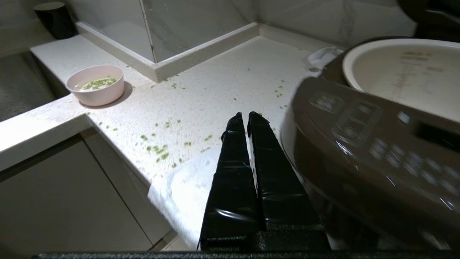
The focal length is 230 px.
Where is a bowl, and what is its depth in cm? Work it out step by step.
Position in the image: (95, 83)
Edge pixels: (67, 89), (123, 82)
Size in pixels = sqrt((123 - 67)**2 + (89 - 82)**2) = 56 px
Actual size ~ 12.3 cm
Depth = focal length * actual size / size in pixels = 230 * 12.3 / 56 = 50.5 cm
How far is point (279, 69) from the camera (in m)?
0.632
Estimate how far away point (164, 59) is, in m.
0.586
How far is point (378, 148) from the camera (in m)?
0.155
